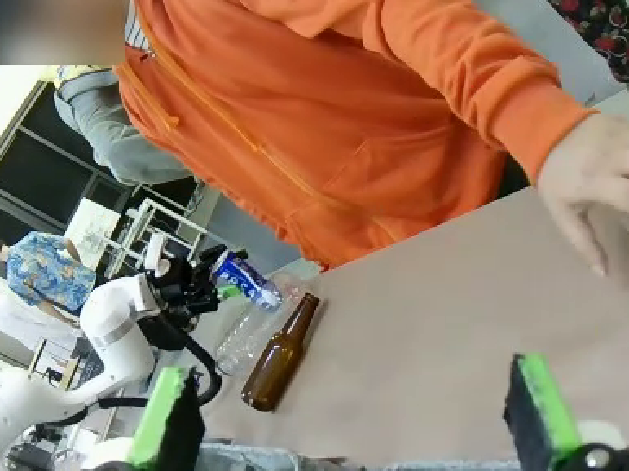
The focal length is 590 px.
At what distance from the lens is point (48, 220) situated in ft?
19.489

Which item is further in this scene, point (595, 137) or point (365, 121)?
point (365, 121)

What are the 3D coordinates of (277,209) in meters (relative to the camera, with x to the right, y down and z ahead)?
(-0.058, -0.041, 0.929)

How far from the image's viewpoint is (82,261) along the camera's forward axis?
4.844 m

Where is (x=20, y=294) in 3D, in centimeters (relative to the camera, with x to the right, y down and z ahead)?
(-240.7, 49.8, 437.6)

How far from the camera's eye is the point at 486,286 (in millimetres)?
596

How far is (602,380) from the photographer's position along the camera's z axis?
16.39 inches

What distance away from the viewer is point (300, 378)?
0.852 m

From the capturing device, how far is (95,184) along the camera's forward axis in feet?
20.567

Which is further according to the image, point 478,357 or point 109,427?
point 109,427

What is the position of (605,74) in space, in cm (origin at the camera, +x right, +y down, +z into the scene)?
(102.3, -56.2, 183.3)

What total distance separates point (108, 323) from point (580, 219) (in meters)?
0.858

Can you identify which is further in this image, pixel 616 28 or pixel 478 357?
pixel 616 28

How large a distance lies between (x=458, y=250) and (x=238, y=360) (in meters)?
0.565

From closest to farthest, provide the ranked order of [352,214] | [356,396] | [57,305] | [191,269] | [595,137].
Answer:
[595,137]
[356,396]
[352,214]
[191,269]
[57,305]

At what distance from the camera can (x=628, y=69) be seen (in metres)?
1.354

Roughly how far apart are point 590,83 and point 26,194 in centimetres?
576.9

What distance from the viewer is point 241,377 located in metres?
1.040

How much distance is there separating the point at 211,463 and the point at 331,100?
52.5 cm

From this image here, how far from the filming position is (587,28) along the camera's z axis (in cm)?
130.2

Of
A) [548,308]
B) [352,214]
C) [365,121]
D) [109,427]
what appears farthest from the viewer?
[109,427]

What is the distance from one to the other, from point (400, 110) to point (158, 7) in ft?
1.192

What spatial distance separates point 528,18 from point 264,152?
207.0 centimetres
